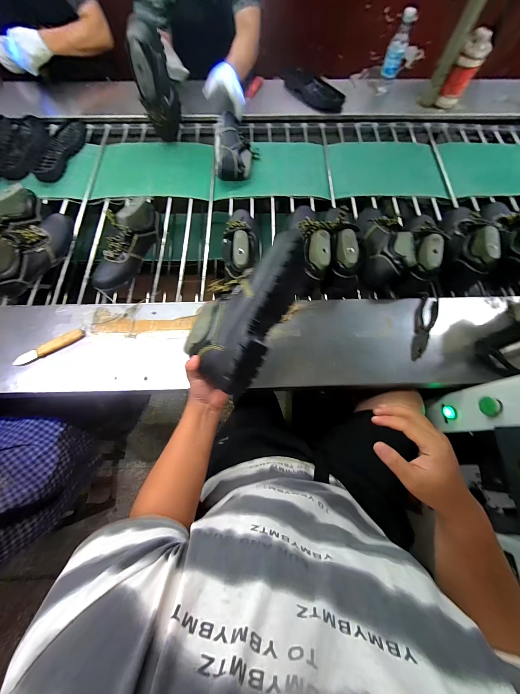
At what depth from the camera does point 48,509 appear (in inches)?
27.98

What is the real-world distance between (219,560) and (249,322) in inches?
10.87

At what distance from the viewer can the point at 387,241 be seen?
70.1cm

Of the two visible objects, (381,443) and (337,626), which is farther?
(381,443)

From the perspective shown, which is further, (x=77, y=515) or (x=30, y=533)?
(x=77, y=515)

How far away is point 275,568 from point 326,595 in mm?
44

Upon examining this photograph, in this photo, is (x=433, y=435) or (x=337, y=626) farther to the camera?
(x=433, y=435)

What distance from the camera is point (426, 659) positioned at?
18.0cm

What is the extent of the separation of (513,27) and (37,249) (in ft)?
7.55

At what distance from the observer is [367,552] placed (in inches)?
11.05

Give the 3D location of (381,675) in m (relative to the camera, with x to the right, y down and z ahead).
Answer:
(0.079, 0.215, 0.167)

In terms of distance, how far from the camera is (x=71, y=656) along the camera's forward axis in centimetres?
14.7

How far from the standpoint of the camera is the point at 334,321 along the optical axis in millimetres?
675

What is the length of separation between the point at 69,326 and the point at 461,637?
0.87 metres

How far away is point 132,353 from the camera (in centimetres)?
64.7

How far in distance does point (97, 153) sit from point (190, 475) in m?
1.25

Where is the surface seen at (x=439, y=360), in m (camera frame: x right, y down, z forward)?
(0.479, 0.035, 0.679)

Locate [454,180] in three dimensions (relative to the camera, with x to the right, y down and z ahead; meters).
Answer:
(0.916, -0.784, 1.196)

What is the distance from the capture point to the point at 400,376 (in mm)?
659

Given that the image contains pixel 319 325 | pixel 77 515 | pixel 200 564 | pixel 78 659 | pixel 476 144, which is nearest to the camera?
pixel 78 659

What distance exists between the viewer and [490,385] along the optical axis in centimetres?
55.9

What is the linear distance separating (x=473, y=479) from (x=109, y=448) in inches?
58.72

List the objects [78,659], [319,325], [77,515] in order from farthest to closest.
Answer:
[77,515] → [319,325] → [78,659]
